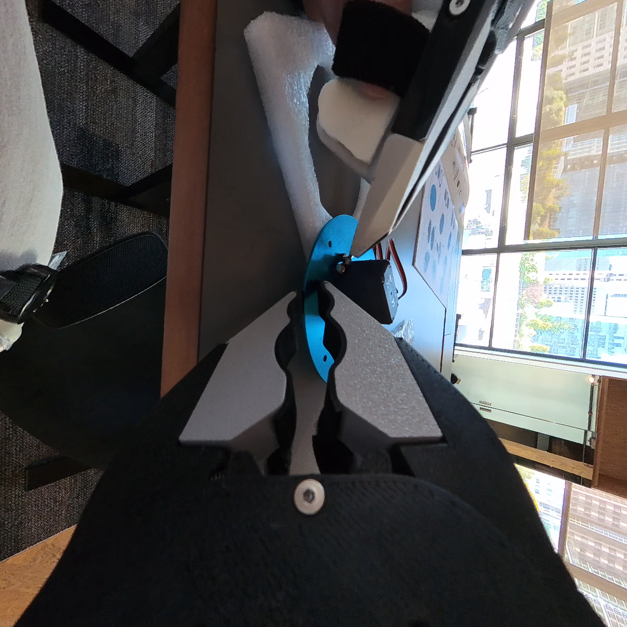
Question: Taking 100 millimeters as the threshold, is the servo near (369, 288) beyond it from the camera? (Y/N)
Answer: Y

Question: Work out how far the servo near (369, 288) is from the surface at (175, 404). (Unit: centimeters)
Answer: 12.0

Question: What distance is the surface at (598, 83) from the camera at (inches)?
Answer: 103.8

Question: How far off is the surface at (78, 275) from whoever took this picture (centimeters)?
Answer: 40.7

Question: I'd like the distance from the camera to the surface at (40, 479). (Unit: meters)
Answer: 0.855

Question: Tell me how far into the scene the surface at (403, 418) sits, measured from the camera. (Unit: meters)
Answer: 0.069

